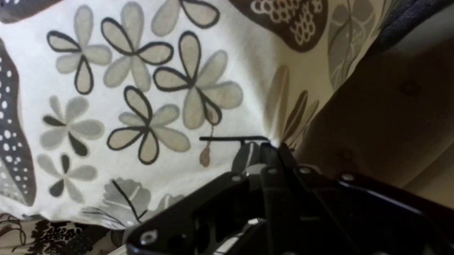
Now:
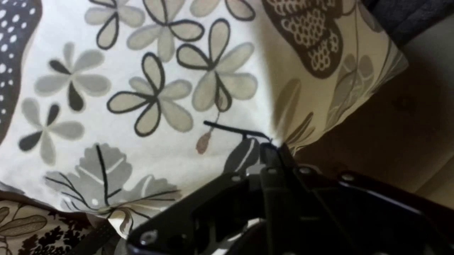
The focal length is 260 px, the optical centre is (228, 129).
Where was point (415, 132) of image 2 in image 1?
[420, 116]
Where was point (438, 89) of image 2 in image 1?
[444, 73]
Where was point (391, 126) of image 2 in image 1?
[396, 111]
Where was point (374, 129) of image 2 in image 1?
[378, 114]
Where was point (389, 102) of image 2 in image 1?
[394, 87]
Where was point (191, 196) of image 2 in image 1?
on the gripper
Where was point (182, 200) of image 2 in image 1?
on the gripper
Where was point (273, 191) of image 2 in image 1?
on the gripper
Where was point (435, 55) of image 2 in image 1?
[441, 40]
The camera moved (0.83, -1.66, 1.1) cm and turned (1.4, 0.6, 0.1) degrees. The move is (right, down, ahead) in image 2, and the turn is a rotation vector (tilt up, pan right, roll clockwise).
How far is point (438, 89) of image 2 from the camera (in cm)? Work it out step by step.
Match in image 1: (444, 73)
Lens distortion: small
Corrected for the turn = (444, 73) rotated by (-1.4, -0.6, -0.1) degrees = (438, 80)
Shift in y = 80 - 89 = -9 px, too small to triangulate
Depth by eye ≈ 42.3 cm
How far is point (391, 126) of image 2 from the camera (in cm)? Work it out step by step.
Match in image 1: (396, 111)
Lens distortion: small
Corrected for the turn = (396, 111) rotated by (-1.4, -0.6, -0.1) degrees = (392, 117)
Shift in y = 117 - 126 = -9 px, too small to triangulate
Depth by eye ≈ 46.7 cm
